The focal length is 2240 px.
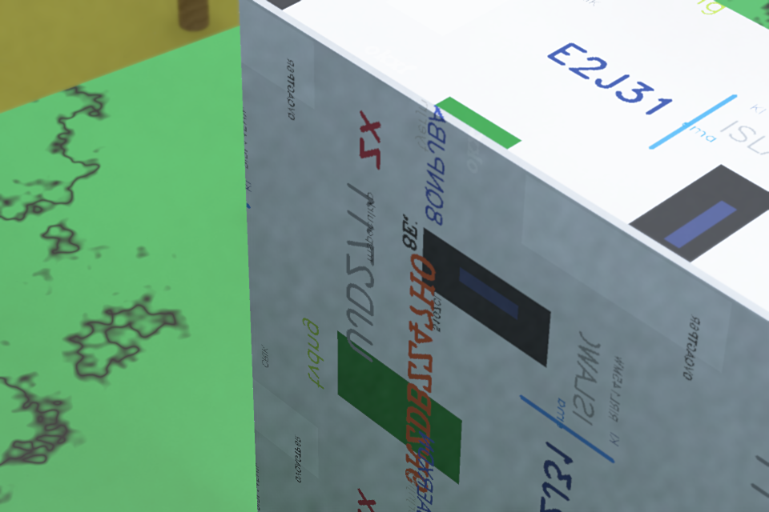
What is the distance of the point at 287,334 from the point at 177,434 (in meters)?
0.196

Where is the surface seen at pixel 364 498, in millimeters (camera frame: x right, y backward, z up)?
(-4, -420, -45)

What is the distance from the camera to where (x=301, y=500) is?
43.8 centimetres

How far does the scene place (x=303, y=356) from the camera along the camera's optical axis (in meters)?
0.413

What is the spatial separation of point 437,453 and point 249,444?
0.695 ft

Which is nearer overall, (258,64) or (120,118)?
(258,64)

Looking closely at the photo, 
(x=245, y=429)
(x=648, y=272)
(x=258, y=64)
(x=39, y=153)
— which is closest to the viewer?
(x=648, y=272)

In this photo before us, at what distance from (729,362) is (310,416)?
0.387 ft

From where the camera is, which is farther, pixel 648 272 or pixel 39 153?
pixel 39 153

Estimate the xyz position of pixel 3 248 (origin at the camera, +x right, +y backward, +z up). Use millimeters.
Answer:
(-112, -660, 2)

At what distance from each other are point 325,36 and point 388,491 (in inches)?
3.67

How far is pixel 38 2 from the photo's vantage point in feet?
6.683

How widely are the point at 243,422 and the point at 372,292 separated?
0.227m

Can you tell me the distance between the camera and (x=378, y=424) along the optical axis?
0.403 metres

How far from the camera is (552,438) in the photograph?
36.4 centimetres

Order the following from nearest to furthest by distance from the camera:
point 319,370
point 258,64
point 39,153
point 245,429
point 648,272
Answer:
point 648,272 → point 258,64 → point 319,370 → point 245,429 → point 39,153

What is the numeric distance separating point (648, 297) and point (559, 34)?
2.18 inches

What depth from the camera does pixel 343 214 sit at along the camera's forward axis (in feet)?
1.249

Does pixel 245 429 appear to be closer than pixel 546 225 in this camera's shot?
No

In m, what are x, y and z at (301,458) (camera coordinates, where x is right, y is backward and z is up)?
(-0.016, -0.431, -0.039)

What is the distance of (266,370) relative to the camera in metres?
0.425

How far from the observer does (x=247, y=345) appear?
0.629m

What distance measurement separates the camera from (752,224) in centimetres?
32.7
